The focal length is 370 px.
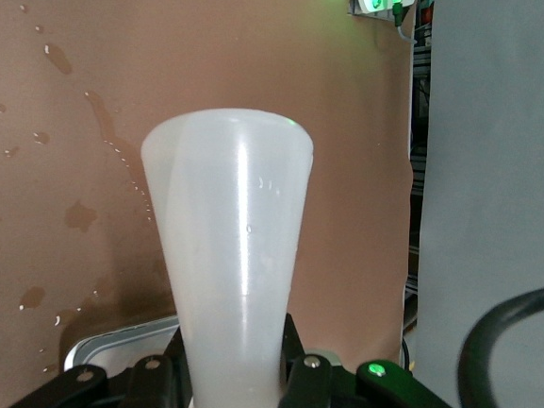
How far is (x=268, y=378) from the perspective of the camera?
13.5 centimetres

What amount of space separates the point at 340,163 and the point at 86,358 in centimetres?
43.0

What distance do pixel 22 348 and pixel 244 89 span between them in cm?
33.9

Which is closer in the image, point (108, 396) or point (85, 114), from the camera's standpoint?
point (108, 396)

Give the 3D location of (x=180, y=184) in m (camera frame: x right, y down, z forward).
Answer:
(-0.032, -0.007, 0.125)

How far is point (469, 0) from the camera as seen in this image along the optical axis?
3.642ft

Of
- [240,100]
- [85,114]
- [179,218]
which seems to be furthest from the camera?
[240,100]

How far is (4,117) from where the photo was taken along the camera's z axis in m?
0.27

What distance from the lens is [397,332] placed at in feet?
2.75

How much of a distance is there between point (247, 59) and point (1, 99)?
251mm

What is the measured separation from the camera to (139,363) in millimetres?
117

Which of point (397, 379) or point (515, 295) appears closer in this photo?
point (397, 379)

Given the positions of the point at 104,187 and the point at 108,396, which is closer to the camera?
the point at 108,396

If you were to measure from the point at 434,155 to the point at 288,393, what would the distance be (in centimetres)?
134.8

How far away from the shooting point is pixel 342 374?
0.12 metres

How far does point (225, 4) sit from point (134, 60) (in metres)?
0.13

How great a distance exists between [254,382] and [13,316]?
27.1cm

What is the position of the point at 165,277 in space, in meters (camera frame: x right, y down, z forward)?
(-0.116, 0.079, 0.394)

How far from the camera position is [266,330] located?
0.13m

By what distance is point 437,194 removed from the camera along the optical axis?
4.319ft

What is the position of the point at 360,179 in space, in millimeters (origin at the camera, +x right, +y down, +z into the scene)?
(152, -41, 629)

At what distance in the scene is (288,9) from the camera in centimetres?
45.3

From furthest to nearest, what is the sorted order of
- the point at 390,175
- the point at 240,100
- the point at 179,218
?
the point at 390,175
the point at 240,100
the point at 179,218
